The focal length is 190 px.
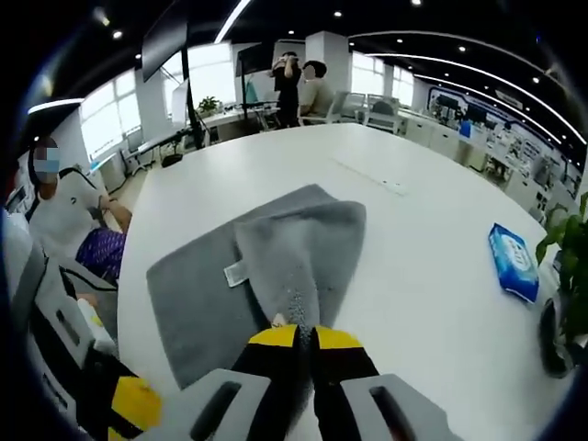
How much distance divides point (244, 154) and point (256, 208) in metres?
0.35

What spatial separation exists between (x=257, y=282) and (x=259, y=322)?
0.143ft

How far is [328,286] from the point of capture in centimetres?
21.3

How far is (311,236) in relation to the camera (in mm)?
259

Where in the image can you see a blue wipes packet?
(513,262)

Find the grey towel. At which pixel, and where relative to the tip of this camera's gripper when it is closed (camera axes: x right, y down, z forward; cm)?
(276, 266), offset (-4.0, -2.2, 8.3)

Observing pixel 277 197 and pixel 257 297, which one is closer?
pixel 257 297

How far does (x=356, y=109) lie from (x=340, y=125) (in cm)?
188.5

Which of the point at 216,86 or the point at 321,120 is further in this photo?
the point at 216,86

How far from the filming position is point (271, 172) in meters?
0.47

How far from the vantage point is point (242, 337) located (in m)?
0.17

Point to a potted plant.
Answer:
(565,276)

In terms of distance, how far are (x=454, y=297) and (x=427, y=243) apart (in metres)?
0.11

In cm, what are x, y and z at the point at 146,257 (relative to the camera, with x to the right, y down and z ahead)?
(-26.8, 3.7, 25.5)

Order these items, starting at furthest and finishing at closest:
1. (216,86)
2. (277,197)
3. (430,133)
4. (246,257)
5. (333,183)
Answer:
1. (216,86)
2. (430,133)
3. (333,183)
4. (277,197)
5. (246,257)

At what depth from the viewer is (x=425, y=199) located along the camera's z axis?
37.9 cm

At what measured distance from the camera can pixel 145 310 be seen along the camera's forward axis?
7.25 inches

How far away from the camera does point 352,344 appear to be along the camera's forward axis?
82mm

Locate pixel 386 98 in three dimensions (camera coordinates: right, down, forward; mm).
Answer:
(1131, -1858, 1960)

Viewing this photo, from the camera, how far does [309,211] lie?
29.1 cm
